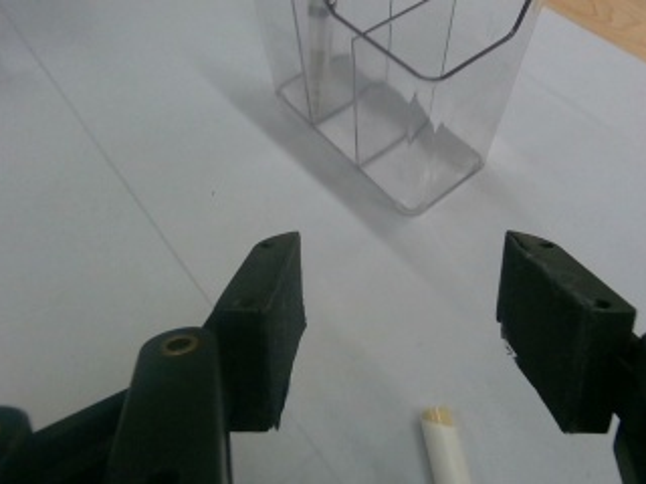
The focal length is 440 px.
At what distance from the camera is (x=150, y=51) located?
0.999ft

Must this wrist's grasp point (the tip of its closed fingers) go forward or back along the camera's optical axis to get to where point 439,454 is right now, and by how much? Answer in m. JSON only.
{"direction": "forward", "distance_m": 0.046}

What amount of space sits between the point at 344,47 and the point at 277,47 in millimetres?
71

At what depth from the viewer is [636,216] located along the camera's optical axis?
0.680ft

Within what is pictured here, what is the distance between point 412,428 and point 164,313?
4.74 inches

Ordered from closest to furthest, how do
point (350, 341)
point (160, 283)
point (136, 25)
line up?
1. point (350, 341)
2. point (160, 283)
3. point (136, 25)

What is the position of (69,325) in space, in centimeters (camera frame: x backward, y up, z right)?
(-20.8, -3.8, -11.4)

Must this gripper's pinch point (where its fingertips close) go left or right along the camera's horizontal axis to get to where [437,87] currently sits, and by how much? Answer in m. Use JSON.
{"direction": "right", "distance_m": 0.020}

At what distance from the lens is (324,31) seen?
0.18 m

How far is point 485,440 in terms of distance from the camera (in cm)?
16.4

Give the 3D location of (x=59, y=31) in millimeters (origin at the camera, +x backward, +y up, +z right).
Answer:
(-322, 148, -183)

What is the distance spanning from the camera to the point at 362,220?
220 millimetres

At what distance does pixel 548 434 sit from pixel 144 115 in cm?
27.0

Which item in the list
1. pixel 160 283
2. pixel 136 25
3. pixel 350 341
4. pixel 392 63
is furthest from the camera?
pixel 136 25

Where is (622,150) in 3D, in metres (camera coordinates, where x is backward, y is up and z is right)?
(-0.229, 0.051, 0.167)

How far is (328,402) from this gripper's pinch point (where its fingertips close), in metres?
0.09

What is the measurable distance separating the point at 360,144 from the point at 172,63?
158 millimetres

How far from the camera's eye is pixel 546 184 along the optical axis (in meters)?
0.22

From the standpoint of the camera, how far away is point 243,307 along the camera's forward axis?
75 mm

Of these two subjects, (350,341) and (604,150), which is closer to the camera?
(350,341)

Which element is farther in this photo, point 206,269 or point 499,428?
point 206,269

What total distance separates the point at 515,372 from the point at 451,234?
0.230 feet

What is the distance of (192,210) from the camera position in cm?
23.4

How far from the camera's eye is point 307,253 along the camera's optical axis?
0.701ft

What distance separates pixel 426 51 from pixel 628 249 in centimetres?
13.6

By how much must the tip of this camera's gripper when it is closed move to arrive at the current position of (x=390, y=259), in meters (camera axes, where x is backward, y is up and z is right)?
(-0.097, 0.000, 0.014)
